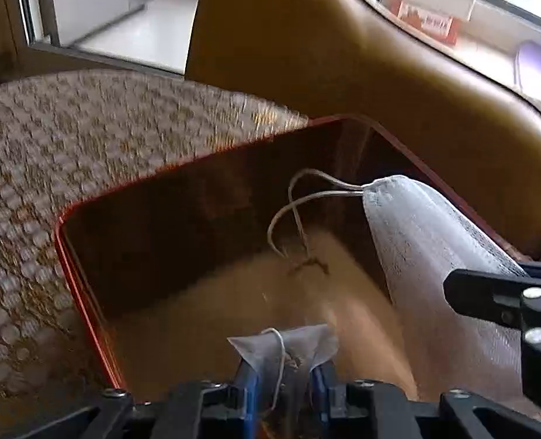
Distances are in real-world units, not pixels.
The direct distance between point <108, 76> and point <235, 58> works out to 0.291 metres.
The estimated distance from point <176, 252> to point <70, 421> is 0.160 metres.
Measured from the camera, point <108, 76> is 0.379 metres away.
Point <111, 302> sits 0.223 metres from the camera.
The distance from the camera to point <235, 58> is 0.631 metres.
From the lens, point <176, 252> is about 0.235 metres away.
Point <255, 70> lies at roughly 0.624 metres from the camera.
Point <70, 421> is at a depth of 0.077 metres.
